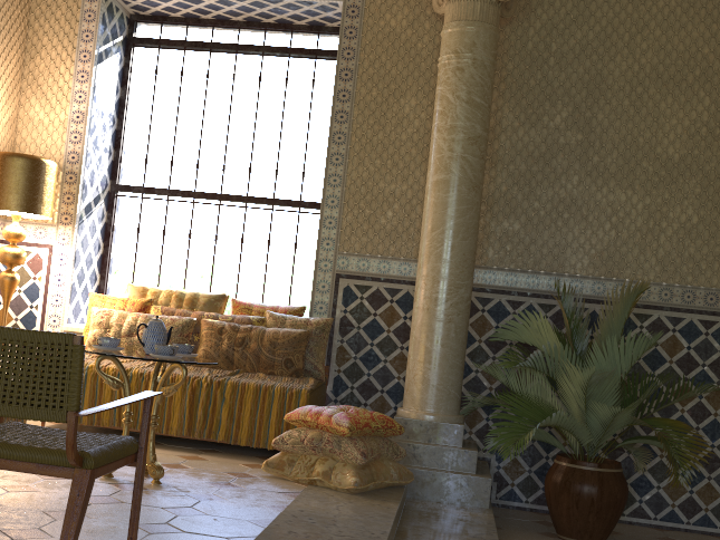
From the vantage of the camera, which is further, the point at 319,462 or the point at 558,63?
the point at 558,63

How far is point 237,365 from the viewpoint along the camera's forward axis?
10.1 meters

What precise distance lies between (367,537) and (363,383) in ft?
14.0

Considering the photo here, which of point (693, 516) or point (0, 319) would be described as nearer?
point (693, 516)

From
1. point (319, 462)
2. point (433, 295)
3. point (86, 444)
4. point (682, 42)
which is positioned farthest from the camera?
point (682, 42)

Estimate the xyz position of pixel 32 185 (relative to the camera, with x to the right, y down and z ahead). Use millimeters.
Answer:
(-3423, -883, 10218)

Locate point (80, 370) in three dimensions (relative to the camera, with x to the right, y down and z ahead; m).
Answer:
(-1.29, 0.47, 4.50)

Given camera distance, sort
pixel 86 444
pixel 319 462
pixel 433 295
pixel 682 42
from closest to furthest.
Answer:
pixel 86 444 → pixel 319 462 → pixel 433 295 → pixel 682 42

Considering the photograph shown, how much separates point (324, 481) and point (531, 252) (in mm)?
3788

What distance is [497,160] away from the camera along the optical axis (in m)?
10.8

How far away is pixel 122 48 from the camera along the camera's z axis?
39.9 ft

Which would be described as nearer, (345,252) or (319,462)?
(319,462)

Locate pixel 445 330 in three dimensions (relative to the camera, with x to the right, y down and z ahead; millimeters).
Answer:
(847, 603, 9812)

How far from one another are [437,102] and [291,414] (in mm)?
3590

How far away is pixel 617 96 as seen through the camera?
10.7 m

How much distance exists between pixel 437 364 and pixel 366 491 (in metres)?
1.85

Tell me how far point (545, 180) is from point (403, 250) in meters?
1.69

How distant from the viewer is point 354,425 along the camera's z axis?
8.33 metres

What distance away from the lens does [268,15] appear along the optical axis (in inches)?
467

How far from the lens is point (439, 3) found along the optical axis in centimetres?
1064

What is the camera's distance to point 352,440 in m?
8.34

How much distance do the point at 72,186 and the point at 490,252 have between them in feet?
15.8

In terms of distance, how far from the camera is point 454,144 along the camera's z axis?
9925 mm
